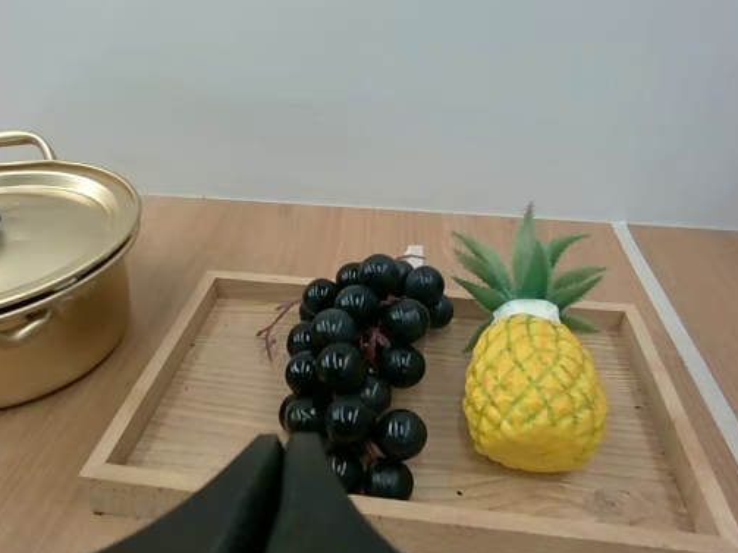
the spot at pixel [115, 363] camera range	321 mm
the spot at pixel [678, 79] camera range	412 mm
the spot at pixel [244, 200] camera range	499 mm
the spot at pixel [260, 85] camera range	442 mm
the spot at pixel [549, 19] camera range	398 mm
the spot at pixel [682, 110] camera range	423 mm
